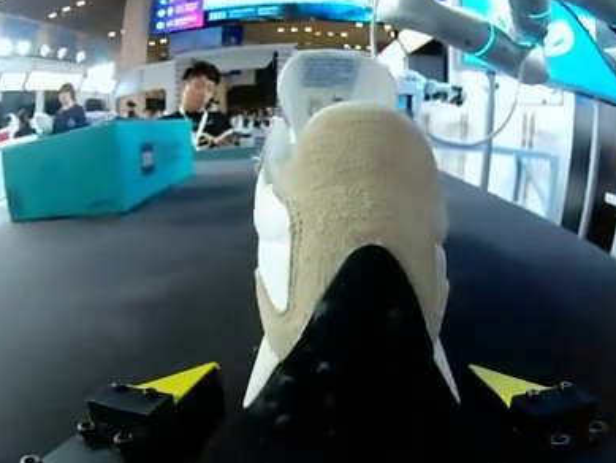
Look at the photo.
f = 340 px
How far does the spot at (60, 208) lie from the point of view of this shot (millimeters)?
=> 454 millimeters.
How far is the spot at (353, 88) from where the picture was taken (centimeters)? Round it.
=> 19 centimeters.
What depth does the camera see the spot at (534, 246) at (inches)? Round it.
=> 12 inches.
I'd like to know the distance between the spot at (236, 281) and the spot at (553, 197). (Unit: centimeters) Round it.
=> 241 centimeters.
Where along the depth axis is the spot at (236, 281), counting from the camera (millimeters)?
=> 257 millimeters.
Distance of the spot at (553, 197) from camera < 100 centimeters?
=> No.
